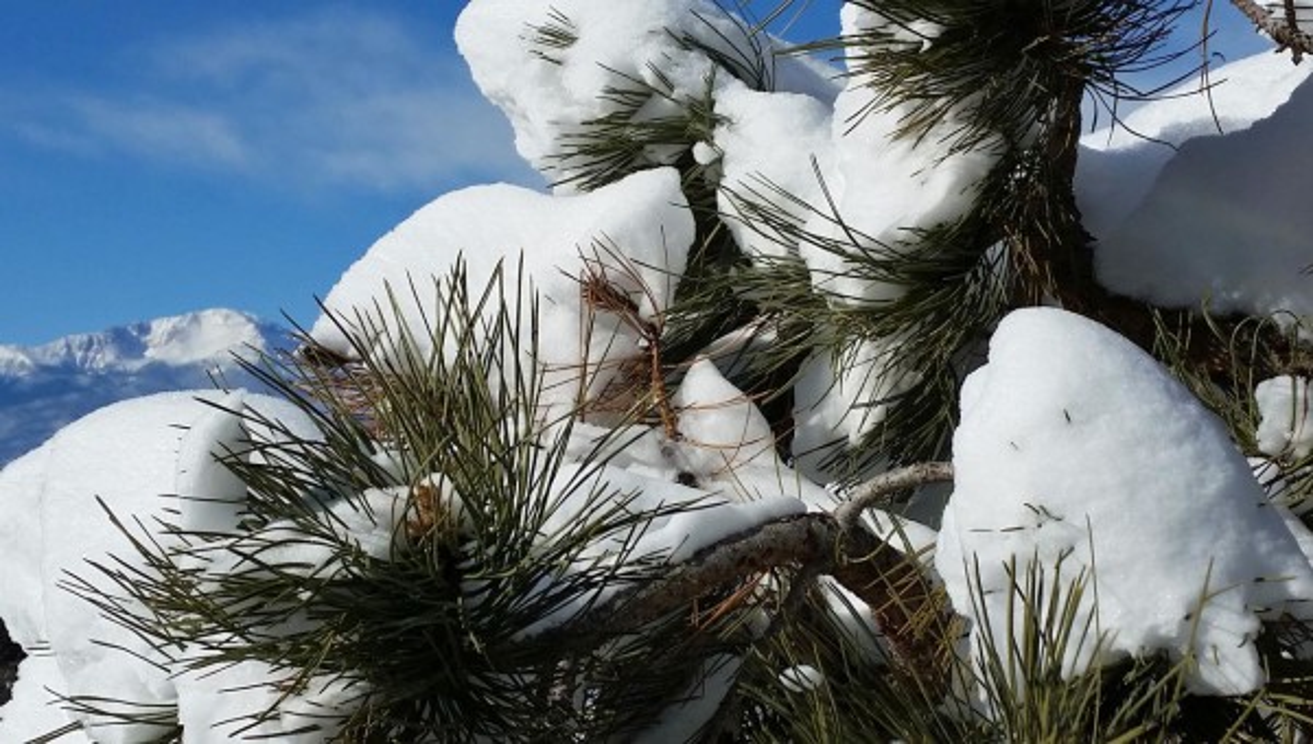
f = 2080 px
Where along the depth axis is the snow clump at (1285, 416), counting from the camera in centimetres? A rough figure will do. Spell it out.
One hundred forty centimetres.
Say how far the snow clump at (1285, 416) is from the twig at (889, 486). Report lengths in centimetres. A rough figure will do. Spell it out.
Twenty-seven centimetres.
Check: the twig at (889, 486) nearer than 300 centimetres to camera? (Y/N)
Y.
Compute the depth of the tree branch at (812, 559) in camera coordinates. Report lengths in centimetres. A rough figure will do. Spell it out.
One hundred thirty-four centimetres.
